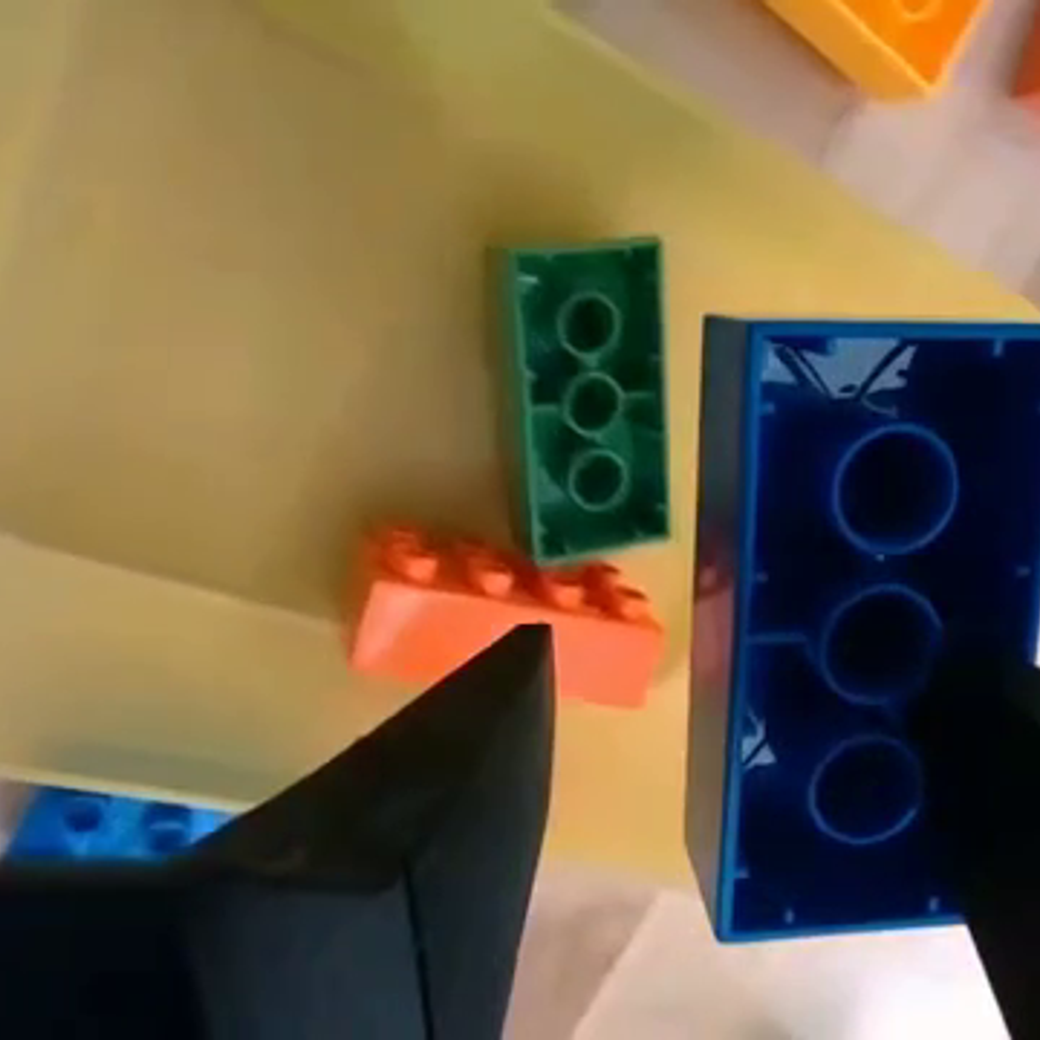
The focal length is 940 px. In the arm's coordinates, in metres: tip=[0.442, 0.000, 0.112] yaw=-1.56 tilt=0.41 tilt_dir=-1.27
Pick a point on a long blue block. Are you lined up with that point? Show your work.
Long blue block: at (876, 619)
Going straight down, the gripper lands at: (719, 681)
Error right in the picture: about 0.009 m
Error up in the picture: about 0.012 m
Picture right, in the arm's axes = (cos(yaw), sin(yaw)) = (cos(-1.56), sin(-1.56)) = (0.011, -1.000)
Picture up, in the arm's axes = (-sin(yaw), cos(yaw)) = (1.000, 0.011)
Move = error right * picture right + error up * picture up = 0.009 * (0.011, -1.000) + 0.012 * (1.000, 0.011) = (0.012, -0.009) m
Goal = tip + move = (0.442, 0.000) + (0.012, -0.009) = (0.454, -0.009) m
Distance to move = sqrt(0.012^2 + (-0.009)^2) = 0.015 m
Lined up (within 0.02 m)? 0.015 < 0.02, so yes
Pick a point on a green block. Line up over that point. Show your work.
Green block: at (587, 397)
Going straight down, the gripper lands at: (719, 681)
Error right in the picture: about 0.017 m (measured in the arm's xy plane; from this camera angle, the point appears left of the landing spot)
Error up in the picture: about 0.023 m
Picture right, in the arm's axes = (cos(yaw), sin(yaw)) = (cos(-1.56), sin(-1.56)) = (0.011, -1.000)
Picture up, in the arm's axes = (-sin(yaw), cos(yaw)) = (1.000, 0.011)
Move = error right * picture right + error up * picture up = 0.017 * (0.011, -1.000) + 0.023 * (1.000, 0.011) = (0.023, -0.017) m
Goal = tip + move = (0.442, 0.000) + (0.023, -0.017) = (0.465, -0.017) m
Distance to move = sqrt(0.023^2 + (-0.017)^2) = 0.029 m
Lined up before moving (within 0.02 m)? 0.029 >= 0.02, so no
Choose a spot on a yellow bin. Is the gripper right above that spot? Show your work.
Yellow bin: at (143, 348)
Going straight down, the gripper lands at: (719, 681)
Error right in the picture: about -0.066 m
Error up in the picture: about 0.034 m
Picture right, in the arm's axes = (cos(yaw), sin(yaw)) = (cos(-1.56), sin(-1.56)) = (0.011, -1.000)
Picture up, in the arm's axes = (-sin(yaw), cos(yaw)) = (1.000, 0.011)
Move = error right * picture right + error up * picture up = -0.066 * (0.011, -1.000) + 0.034 * (1.000, 0.011) = (0.033, 0.066) m
Goal = tip + move = (0.442, 0.000) + (0.033, 0.066) = (0.475, 0.066) m
Distance to move = sqrt(0.033^2 + 0.066^2) = 0.074 m
Lined up (within 0.02 m)? 0.074 >= 0.02, so no
